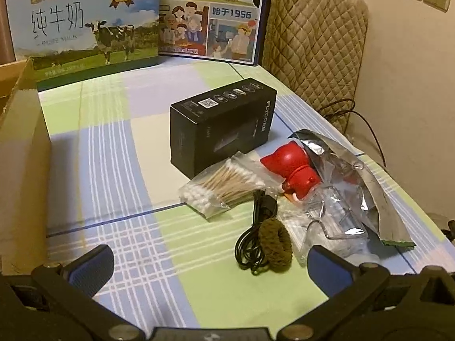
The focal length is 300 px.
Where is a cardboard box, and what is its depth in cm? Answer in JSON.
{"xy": [91, 23], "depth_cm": 43.1}
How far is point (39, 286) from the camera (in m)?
0.075
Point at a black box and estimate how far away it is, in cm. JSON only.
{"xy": [217, 123], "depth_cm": 29.8}
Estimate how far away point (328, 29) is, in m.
0.707
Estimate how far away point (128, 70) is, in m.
0.531
